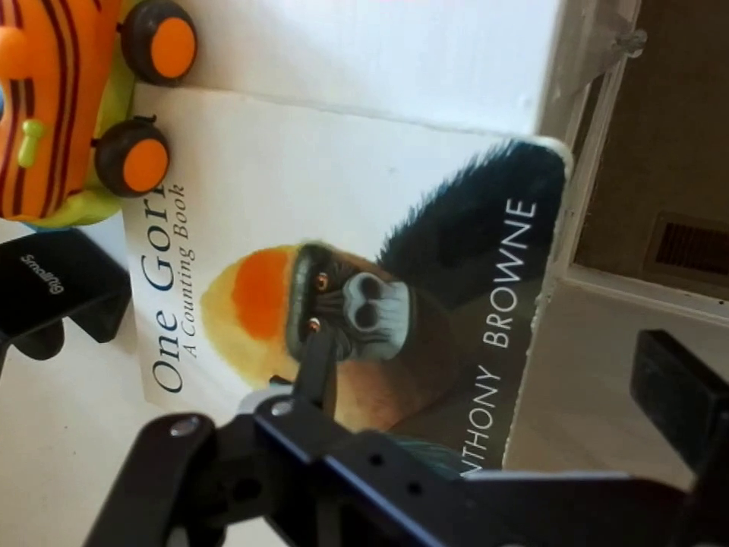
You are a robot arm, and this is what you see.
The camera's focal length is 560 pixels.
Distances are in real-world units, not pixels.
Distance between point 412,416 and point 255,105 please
13.6cm
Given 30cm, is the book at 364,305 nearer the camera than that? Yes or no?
yes
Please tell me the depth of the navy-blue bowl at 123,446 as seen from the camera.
not in view
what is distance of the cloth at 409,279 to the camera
can't see any cloth
